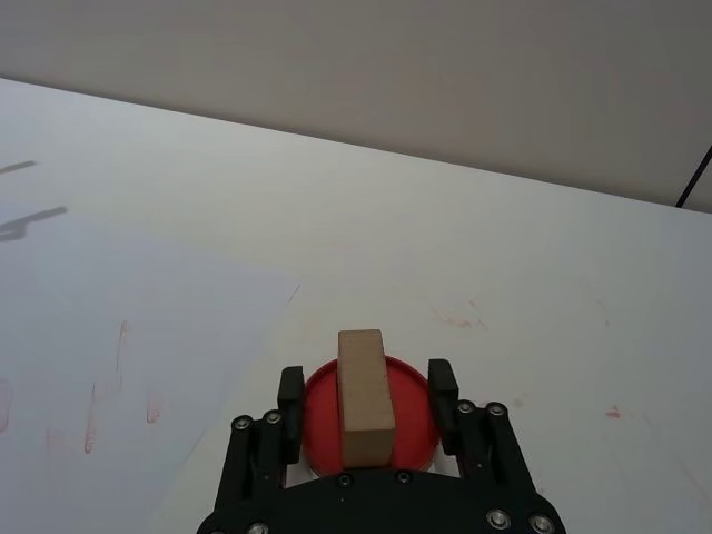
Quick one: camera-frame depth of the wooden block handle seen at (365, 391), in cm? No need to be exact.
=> 13 cm
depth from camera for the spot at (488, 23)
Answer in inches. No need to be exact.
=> 13 in
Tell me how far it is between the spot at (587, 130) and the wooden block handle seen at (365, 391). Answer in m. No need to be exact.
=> 0.33 m
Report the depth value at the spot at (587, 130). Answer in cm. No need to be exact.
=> 36 cm
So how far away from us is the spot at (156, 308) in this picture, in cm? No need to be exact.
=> 25 cm
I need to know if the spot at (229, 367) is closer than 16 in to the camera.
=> yes
